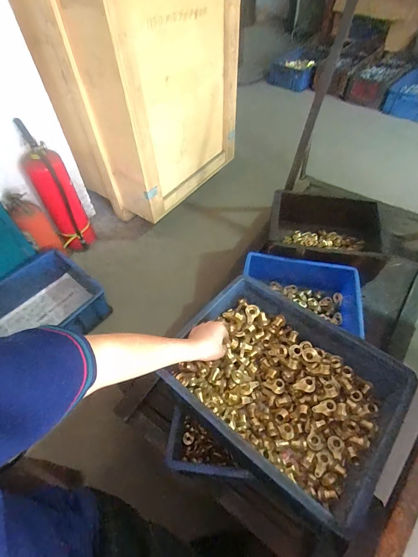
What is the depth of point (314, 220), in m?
0.95
